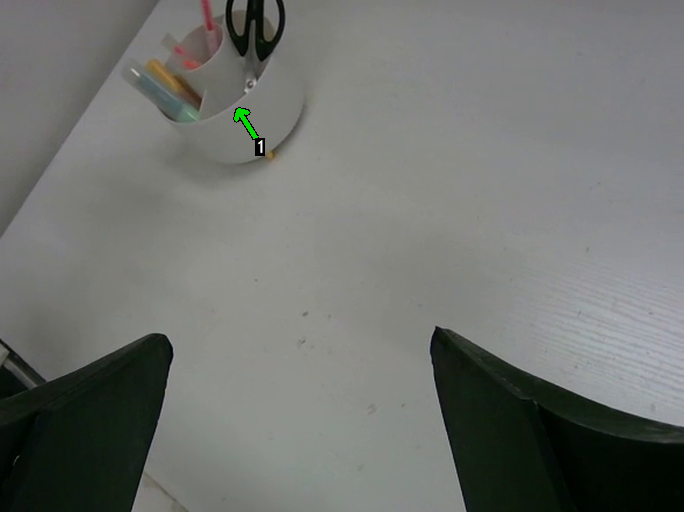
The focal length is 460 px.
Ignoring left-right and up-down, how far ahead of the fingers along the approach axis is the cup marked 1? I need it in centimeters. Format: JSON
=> {"result_cm": 32.9}
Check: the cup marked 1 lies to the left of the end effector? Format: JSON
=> {"result": true}
